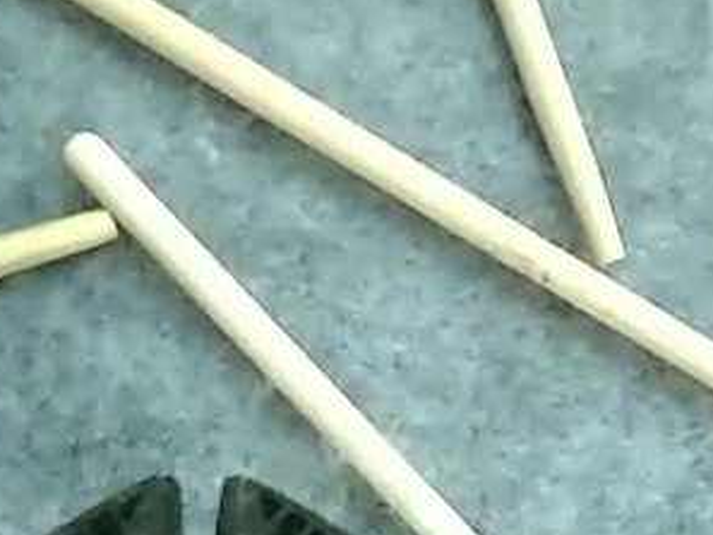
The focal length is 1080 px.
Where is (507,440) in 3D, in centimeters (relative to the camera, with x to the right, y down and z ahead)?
(2.1, 2.4, 15.2)

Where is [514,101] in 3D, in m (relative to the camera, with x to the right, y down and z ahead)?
(0.022, -0.023, 0.156)

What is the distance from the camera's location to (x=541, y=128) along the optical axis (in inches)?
6.11

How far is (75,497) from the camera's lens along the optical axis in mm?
138

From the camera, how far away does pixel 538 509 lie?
0.501 ft

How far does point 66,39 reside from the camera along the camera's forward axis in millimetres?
142

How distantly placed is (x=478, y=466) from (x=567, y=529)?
0.015 m

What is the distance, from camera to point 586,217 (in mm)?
153

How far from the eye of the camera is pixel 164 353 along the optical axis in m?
0.142

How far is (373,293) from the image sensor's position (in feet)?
0.489

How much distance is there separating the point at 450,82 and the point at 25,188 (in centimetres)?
6.0

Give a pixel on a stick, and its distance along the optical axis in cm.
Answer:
(378, 461), 14.4 cm

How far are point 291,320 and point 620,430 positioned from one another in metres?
0.050

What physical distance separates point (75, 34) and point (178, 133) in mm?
19

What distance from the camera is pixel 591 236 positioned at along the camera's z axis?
15.4cm
